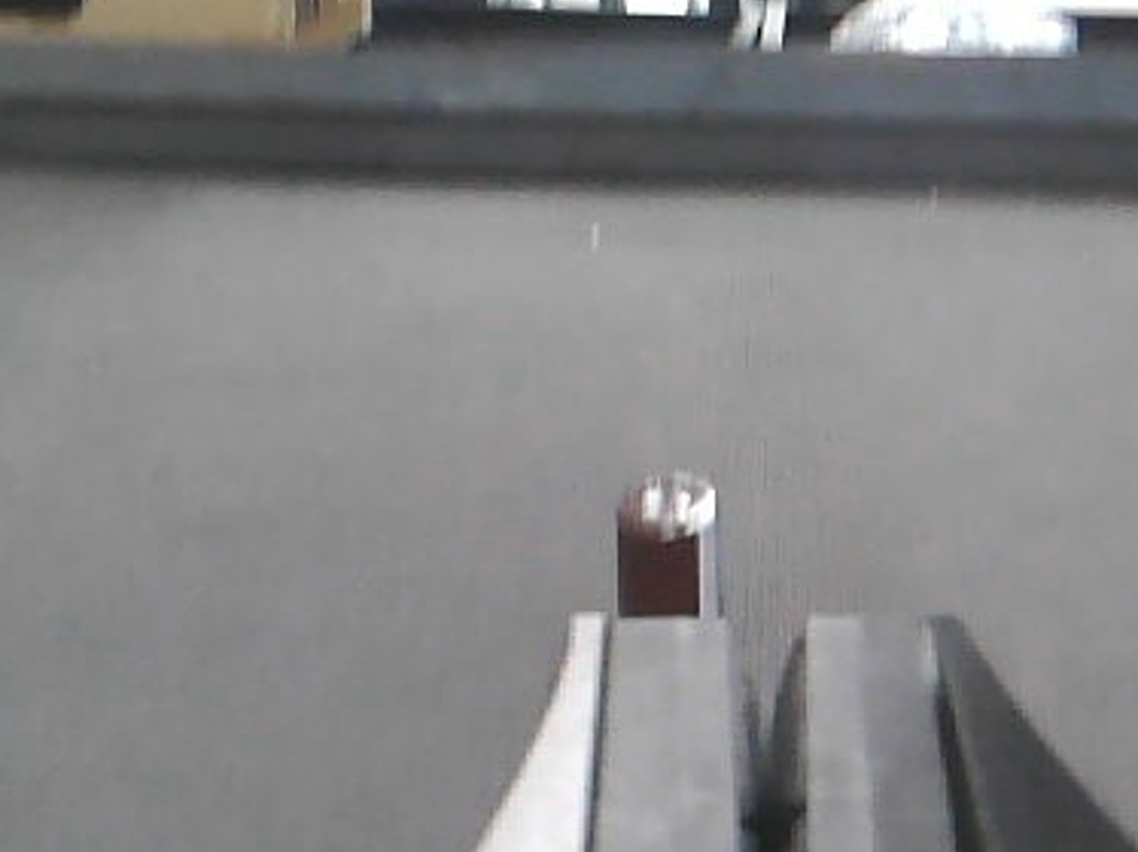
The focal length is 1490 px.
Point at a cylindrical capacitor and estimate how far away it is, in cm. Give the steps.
Pixel: (667, 543)
Opposite edges: (619, 544), (713, 544)
Size in pixels = 713 - 619 = 94 px
True size ≈ 2.7 cm
Depth = focal length × true size / size in pixels = 1490 × 2.7 / 94 = 42.8 cm
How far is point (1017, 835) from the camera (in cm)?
8.8
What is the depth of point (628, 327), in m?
0.68
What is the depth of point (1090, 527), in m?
0.51
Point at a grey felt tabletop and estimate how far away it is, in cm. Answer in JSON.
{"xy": [159, 433], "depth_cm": 57.2}
